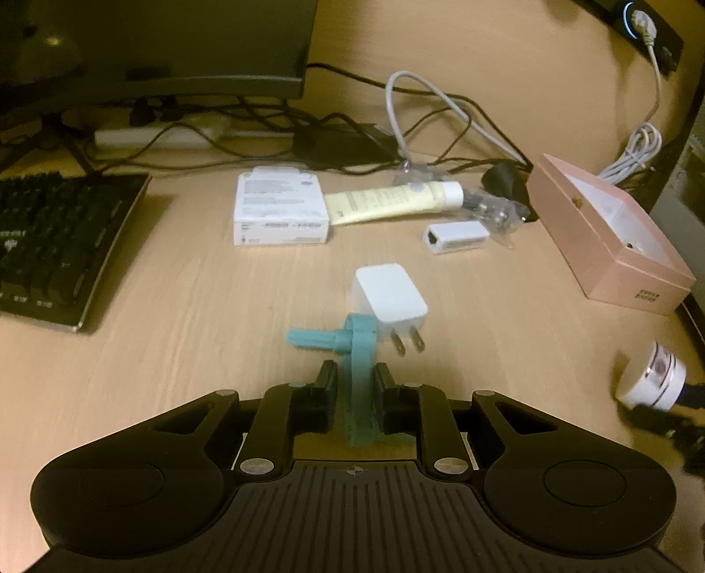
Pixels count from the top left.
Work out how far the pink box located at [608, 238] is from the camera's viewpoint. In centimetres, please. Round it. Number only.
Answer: 24
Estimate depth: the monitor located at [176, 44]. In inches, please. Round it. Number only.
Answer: 7
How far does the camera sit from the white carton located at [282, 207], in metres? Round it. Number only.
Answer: 0.23
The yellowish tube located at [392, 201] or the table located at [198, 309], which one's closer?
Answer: table
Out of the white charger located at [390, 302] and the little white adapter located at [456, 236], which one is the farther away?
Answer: little white adapter
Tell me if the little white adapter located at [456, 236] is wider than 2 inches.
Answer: Nope.
